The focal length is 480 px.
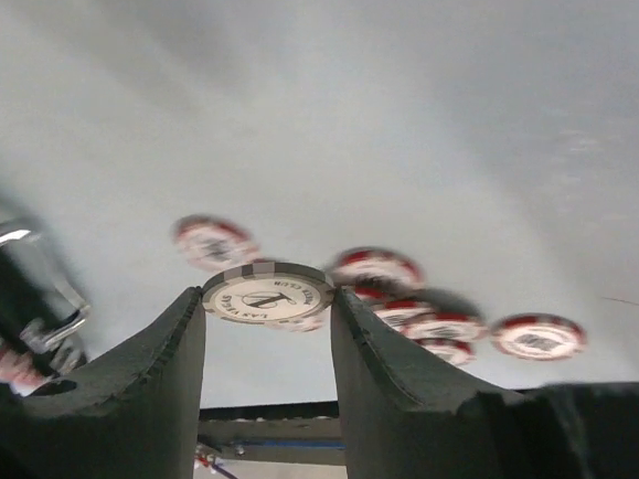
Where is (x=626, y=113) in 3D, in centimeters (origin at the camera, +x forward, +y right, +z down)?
(14.4, 8.7, -3.6)

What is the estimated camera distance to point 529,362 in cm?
26.7

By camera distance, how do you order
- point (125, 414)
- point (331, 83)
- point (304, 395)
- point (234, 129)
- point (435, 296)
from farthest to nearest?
point (304, 395) → point (435, 296) → point (234, 129) → point (331, 83) → point (125, 414)

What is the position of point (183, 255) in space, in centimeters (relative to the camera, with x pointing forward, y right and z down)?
(24.7, -7.2, 0.8)

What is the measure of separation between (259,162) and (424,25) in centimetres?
7.8

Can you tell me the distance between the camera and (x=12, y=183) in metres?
0.225

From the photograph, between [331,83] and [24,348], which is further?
[24,348]

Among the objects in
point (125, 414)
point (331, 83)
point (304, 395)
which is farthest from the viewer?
point (304, 395)

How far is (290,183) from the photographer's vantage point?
190 millimetres

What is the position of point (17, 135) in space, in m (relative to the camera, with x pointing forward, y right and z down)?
(0.196, -0.133, -0.046)

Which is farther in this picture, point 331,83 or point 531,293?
point 531,293

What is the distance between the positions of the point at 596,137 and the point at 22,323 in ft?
1.057

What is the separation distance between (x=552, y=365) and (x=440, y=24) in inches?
8.03

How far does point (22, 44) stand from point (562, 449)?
193 mm

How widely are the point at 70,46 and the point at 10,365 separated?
29.6 cm

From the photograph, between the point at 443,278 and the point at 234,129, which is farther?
the point at 443,278

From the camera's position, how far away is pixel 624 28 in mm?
126

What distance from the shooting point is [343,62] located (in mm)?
145

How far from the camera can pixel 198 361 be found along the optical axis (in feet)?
0.402

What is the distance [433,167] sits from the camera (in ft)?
0.564

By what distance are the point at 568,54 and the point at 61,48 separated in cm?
15.9

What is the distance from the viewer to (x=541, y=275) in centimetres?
20.8

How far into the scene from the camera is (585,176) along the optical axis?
16.4 centimetres
